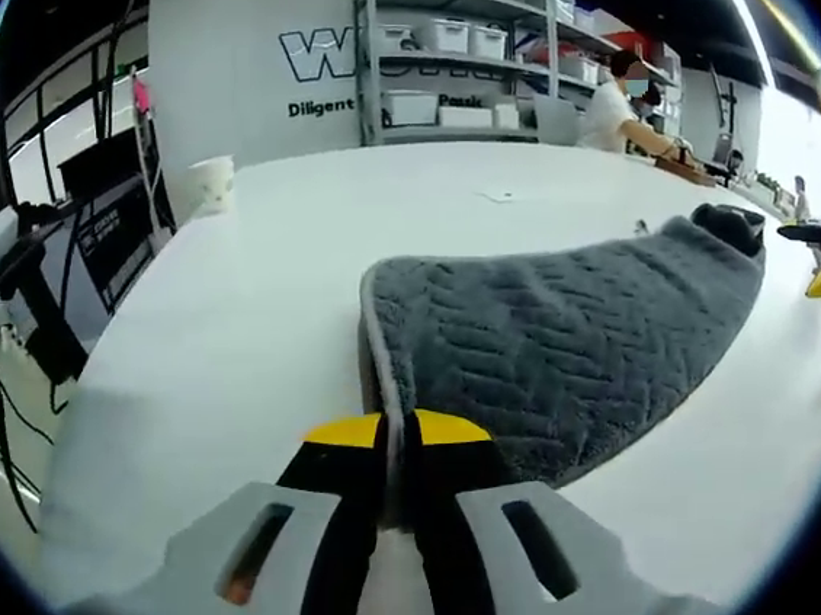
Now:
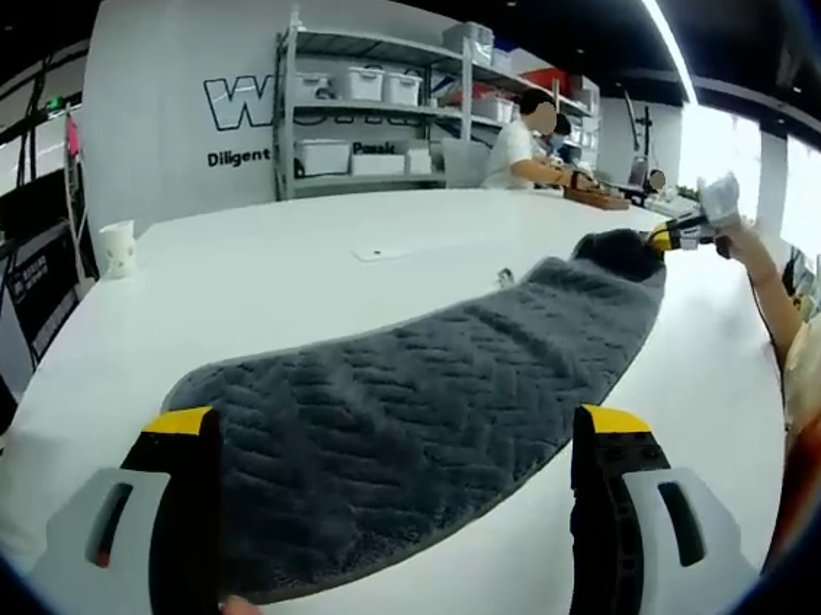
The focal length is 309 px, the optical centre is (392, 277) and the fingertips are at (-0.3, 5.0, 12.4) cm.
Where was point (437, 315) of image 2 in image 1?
[599, 247]
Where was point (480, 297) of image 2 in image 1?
[627, 239]
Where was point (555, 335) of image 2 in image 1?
[694, 280]
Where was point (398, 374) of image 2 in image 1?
[587, 288]
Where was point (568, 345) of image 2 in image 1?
[705, 289]
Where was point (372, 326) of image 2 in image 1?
[538, 251]
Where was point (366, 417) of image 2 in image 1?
[573, 320]
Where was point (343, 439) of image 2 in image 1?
[558, 338]
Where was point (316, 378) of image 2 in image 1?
[518, 283]
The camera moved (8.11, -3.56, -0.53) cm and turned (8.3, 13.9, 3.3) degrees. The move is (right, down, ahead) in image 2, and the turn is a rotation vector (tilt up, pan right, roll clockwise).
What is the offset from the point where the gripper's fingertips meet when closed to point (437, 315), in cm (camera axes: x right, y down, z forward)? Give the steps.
Match in image 1: (599, 247)
Lens distortion: too large to triangulate
Estimated depth ≈ 28.8 cm
Right of the camera = (x − centre x) × depth ÷ focal length = (437 − 392) × 28.8 ÷ 309 = 4.2 cm
Down from the camera = (y − centre y) × depth ÷ focal length = (315 − 277) × 28.8 ÷ 309 = 3.5 cm
Offset = (right, down, depth) − fingertips = (4.2, 3.5, 28.8) − (-0.3, 5.0, 12.4) = (4.5, -1.5, 16.4) cm
Would the fingertips close on that exact spot? no
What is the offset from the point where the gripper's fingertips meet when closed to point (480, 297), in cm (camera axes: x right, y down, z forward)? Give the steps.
Match in image 1: (627, 239)
Lens distortion: too large to triangulate
Estimated depth ≈ 32.4 cm
Right of the camera ≈ 9.4 cm
Down from the camera ≈ 2.2 cm
Offset = (right, down, depth) − fingertips = (9.4, 2.2, 32.4) − (-0.3, 5.0, 12.4) = (9.7, -2.8, 20.0) cm
Would the fingertips close on that exact spot? no
